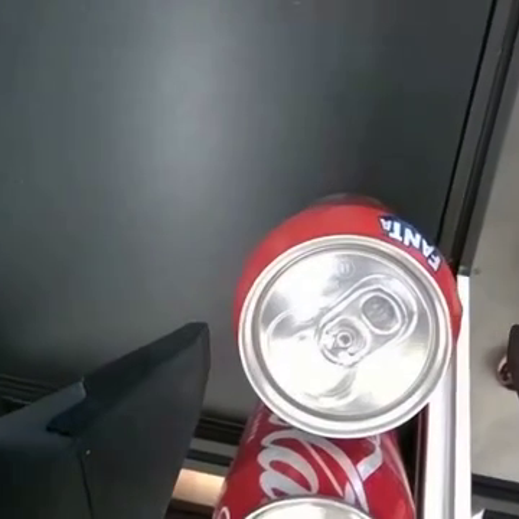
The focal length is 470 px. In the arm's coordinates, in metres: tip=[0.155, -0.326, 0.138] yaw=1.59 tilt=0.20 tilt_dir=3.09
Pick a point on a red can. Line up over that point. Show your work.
Red can: at (343, 335)
Going straight down, the gripper lands at: (356, 336)
Gap right in the picture ~ -0.003 m
Gap up in the picture ~ 0.000 m
Picture right, in the arm's axes = (cos(yaw), sin(yaw)) = (cos(1.59), sin(1.59)) = (-0.019, 1.000)
Picture up, in the arm's axes = (-sin(yaw), cos(yaw)) = (-1.000, -0.019)
Move = gap right * picture right + gap up * picture up = -0.003 * (-0.019, 1.000) + 0.000 * (-1.000, -0.019) = (0.000, -0.003) m
Target = tip + move = (0.155, -0.326) + (0.000, -0.003) = (0.155, -0.329) m
Distance to move = sqrt(0.000**2 + (-0.003)**2) = 0.003 m
Already lined up (within 0.02 m)? 0.003 < 0.02, so yes
